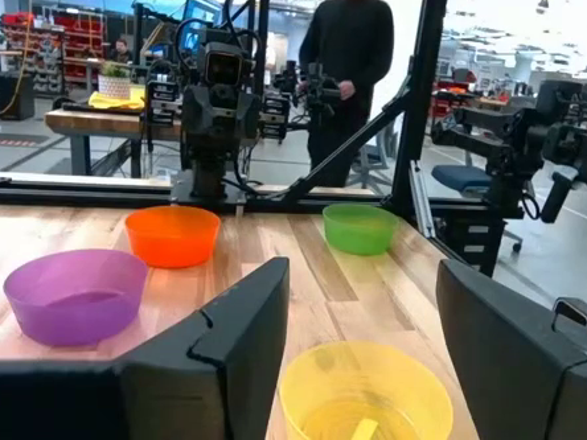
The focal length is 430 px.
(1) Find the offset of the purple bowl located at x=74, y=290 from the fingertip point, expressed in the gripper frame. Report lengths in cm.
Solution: 27.8 cm to the left, 17.7 cm down, 28.7 cm forward.
